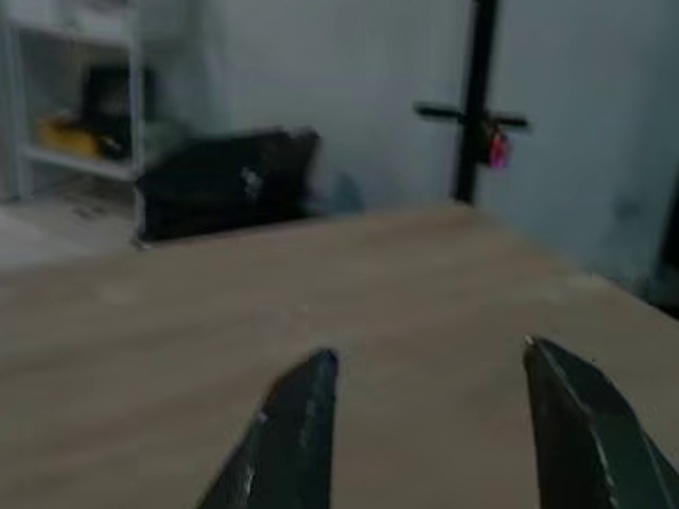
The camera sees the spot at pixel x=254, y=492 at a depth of 7.5 cm.
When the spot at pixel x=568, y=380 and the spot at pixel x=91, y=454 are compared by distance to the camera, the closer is the spot at pixel x=568, y=380.
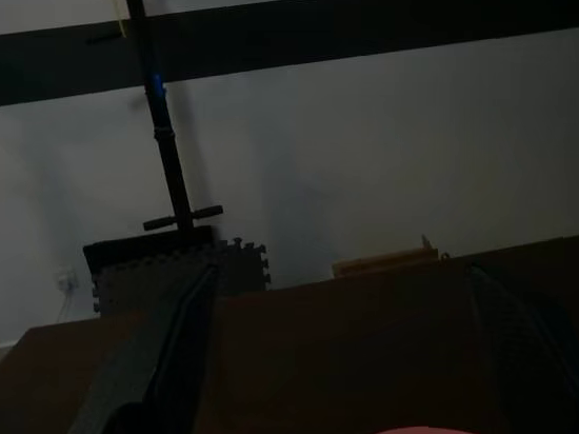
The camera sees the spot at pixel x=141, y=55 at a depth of 120.0 cm.
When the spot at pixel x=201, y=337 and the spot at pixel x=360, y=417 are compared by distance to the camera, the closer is the spot at pixel x=201, y=337.
